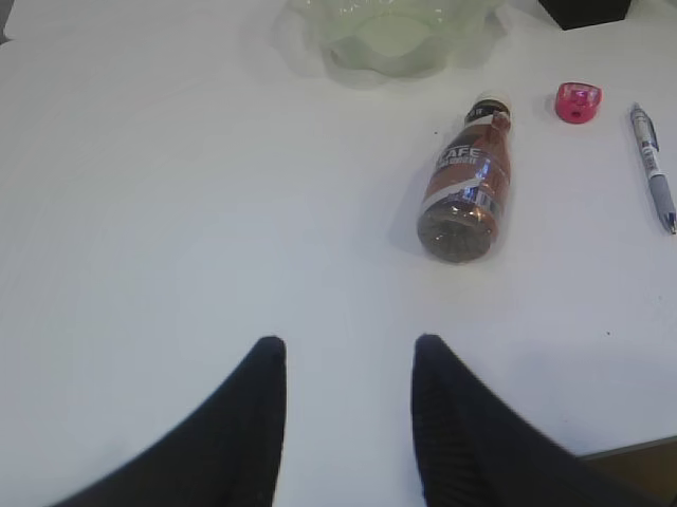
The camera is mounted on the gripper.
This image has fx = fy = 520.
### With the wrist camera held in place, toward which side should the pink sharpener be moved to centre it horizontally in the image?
left

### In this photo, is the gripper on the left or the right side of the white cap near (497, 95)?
left

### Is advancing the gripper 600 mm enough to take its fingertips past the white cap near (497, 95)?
yes

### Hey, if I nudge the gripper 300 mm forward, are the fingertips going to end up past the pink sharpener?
no

